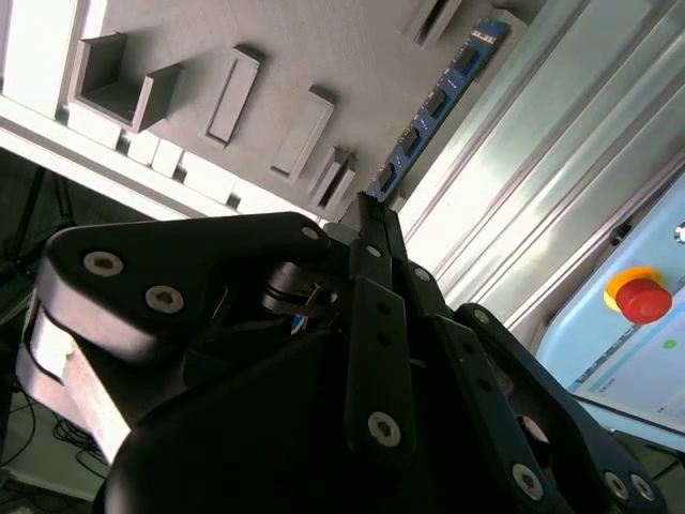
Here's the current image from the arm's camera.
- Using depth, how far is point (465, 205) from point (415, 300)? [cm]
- Estimated: 19.6 centimetres.
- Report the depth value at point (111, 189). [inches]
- It's roughly 11.6 inches from the lens.
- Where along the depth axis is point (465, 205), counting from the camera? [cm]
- Around 29.2 centimetres.
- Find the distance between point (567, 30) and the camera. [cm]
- That's 23.5 centimetres.
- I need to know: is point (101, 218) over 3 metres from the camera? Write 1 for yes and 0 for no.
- 0
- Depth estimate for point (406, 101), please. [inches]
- Roughly 9.9 inches.
